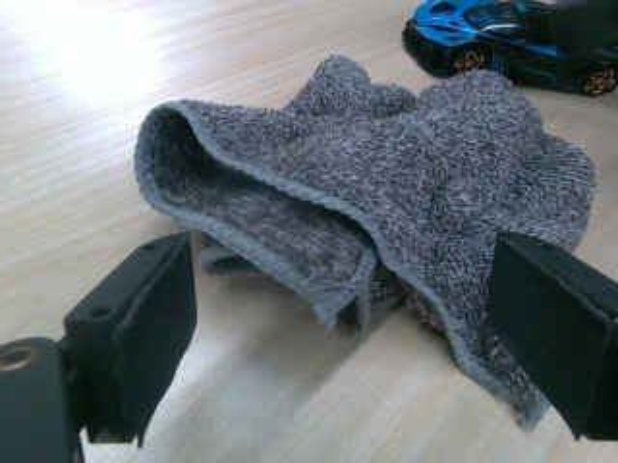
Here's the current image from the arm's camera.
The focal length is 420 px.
* **blue toy car position in the image:** (x=518, y=43)
* **cloth pixel:** (x=394, y=174)
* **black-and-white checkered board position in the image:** black-and-white checkered board not found
